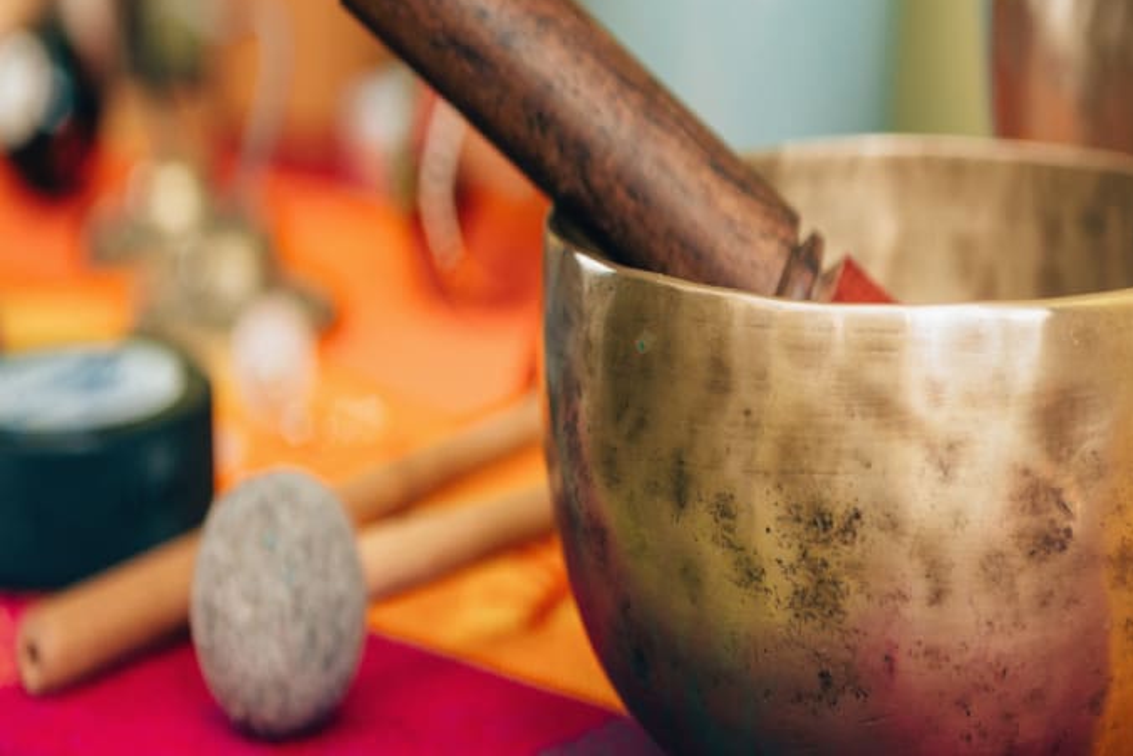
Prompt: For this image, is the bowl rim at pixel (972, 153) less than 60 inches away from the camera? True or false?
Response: true

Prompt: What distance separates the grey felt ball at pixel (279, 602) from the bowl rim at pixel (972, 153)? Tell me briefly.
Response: 6.8 inches or so.

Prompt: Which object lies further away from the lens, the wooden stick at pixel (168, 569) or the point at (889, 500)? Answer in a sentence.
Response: I think the wooden stick at pixel (168, 569).

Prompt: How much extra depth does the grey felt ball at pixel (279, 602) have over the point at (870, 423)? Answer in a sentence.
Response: That's about 3.0 inches.

